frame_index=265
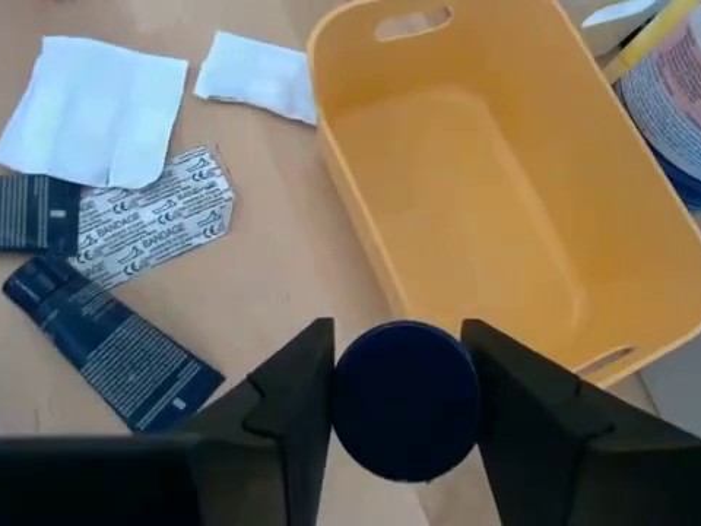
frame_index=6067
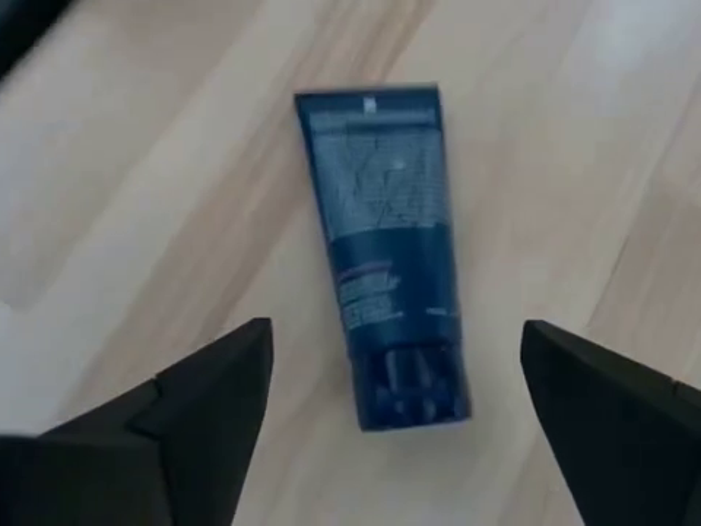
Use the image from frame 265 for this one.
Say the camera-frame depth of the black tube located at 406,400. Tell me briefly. Roughly 3.4 in from the viewpoint.
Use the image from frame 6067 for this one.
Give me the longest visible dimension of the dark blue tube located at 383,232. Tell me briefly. 3.7 in end to end.
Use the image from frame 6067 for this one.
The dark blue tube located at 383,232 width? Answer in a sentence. It's about 1.3 in across.
